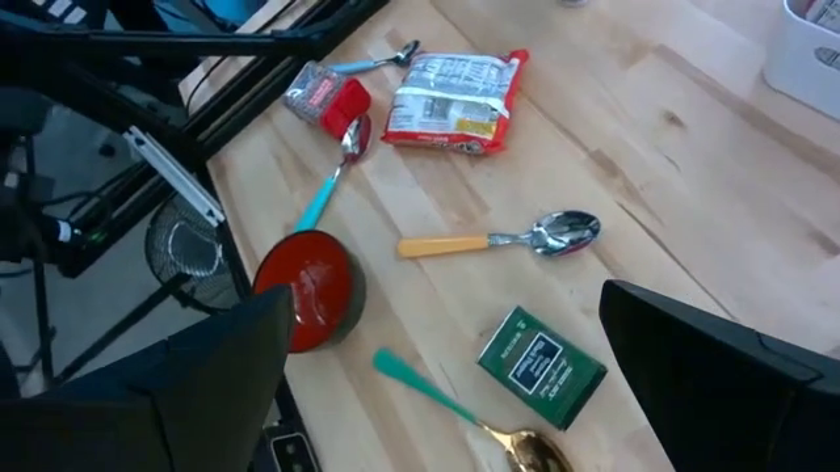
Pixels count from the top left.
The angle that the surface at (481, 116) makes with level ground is 9 degrees.
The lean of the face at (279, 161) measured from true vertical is 90 degrees.
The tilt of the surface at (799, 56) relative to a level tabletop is 83 degrees.
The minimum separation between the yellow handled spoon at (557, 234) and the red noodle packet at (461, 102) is 73 mm.
